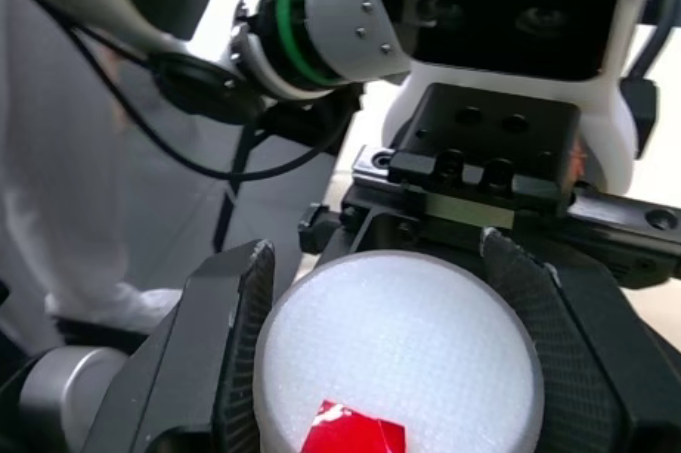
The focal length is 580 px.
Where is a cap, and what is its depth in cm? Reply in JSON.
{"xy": [398, 372], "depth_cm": 7.4}
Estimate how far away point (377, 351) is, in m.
0.08
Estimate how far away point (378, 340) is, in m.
0.08
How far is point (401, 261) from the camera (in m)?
0.09
